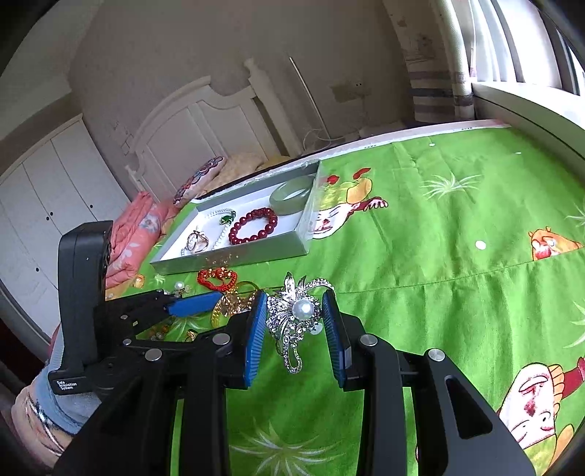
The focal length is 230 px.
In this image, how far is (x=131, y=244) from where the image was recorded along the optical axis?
968 mm

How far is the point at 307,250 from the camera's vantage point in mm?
225

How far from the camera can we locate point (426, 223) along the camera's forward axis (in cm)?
18.0

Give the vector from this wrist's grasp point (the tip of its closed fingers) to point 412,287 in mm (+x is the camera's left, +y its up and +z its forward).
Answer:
(-83, 4, 14)

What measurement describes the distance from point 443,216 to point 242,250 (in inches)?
8.22

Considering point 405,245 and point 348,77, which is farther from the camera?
point 348,77

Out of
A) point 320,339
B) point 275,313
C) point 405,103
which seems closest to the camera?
point 275,313

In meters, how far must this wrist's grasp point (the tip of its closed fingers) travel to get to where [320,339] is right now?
0.04

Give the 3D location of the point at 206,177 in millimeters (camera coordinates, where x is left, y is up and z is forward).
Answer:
(439, 321, 1032)

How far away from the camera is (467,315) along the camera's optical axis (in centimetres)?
10.5

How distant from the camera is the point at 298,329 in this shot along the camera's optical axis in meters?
0.12

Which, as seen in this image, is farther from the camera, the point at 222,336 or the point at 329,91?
the point at 329,91

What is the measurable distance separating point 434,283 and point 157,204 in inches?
58.90

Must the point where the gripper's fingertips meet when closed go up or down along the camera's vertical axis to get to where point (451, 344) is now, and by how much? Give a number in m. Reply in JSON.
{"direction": "down", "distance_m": 0.024}

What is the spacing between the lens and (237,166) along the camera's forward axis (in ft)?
3.57

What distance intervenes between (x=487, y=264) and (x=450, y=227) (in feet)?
0.17

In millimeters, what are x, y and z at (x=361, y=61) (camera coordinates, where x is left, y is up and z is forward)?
(-301, 811, 738)

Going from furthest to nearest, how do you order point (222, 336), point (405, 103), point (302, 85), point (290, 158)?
point (290, 158)
point (302, 85)
point (405, 103)
point (222, 336)

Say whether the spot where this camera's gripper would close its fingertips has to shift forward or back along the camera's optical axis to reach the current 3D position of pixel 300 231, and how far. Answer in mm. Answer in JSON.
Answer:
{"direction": "forward", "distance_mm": 84}

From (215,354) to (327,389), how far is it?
0.291 ft

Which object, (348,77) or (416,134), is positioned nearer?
(416,134)

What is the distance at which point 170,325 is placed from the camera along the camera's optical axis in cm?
23.2

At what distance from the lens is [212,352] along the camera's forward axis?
0.217 ft

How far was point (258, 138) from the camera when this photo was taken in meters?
1.13

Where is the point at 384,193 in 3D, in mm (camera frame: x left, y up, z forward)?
(-106, 57, 245)

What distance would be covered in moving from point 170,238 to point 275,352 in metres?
0.33

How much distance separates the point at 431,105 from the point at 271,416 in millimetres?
841
